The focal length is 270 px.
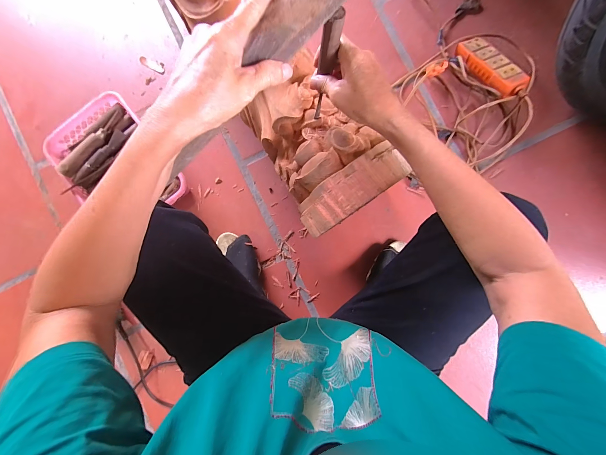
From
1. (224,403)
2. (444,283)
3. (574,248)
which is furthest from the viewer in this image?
(574,248)

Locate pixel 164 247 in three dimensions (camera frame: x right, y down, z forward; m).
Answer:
(-0.175, 0.025, 0.336)

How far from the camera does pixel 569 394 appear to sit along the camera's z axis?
0.18 m

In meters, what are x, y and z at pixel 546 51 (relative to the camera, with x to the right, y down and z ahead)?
(0.615, -0.445, 0.673)

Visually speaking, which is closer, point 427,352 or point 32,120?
point 427,352

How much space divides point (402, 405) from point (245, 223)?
0.57 meters

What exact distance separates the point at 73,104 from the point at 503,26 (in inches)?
45.65

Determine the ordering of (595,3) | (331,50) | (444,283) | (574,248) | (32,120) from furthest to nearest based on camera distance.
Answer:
(32,120) → (574,248) → (595,3) → (444,283) → (331,50)

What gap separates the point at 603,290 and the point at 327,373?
823 millimetres

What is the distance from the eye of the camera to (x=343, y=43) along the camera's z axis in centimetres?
30.5

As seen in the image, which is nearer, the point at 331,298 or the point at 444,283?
the point at 444,283

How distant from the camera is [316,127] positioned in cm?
44.2

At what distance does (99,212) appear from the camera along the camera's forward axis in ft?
0.76

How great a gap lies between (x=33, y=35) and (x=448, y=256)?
118.6cm

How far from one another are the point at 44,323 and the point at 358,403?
0.30 m

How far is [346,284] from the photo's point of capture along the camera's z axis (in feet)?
2.26

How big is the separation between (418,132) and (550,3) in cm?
77.7

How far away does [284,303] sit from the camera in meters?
0.69

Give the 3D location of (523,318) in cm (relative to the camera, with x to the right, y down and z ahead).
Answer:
(19.1, 7.8, 23.0)

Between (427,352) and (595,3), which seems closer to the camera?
(427,352)

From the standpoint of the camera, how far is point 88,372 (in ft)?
0.69

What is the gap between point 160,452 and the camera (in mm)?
189

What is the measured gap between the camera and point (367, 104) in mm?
297
